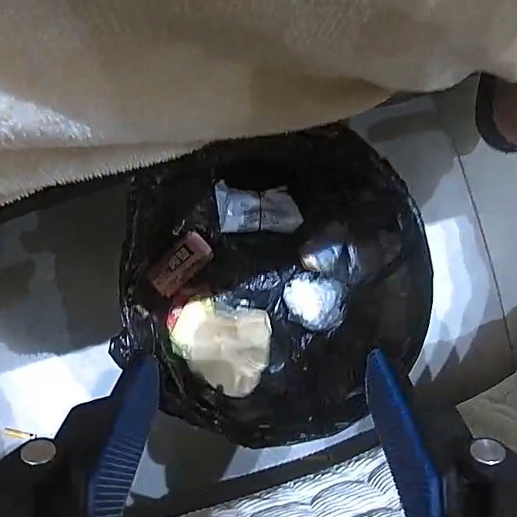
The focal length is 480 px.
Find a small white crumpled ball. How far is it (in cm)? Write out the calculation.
Location: (314, 304)
Edge pixels: (284, 300), (344, 304)
Size in the image = √((344 - 284)² + (304 - 300)²) = 60 px
Actual size ≈ 6.0 cm
Distance from the camera = focal length × actual size / size in the image = 480 × 6.0 / 60 = 48.0 cm
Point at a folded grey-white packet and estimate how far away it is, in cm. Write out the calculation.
Location: (259, 210)
Edge pixels: (217, 208), (297, 206)
Size in the image = √((297 - 217)² + (208 - 206)²) = 80 px
Actual size ≈ 7.7 cm
Distance from the camera = focal length × actual size / size in the image = 480 × 7.7 / 80 = 46.2 cm
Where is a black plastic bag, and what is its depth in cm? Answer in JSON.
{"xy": [275, 292], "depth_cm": 46.6}
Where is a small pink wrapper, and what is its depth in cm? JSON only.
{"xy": [179, 262], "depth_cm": 43.8}
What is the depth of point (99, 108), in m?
0.103
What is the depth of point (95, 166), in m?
0.143
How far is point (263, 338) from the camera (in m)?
0.442
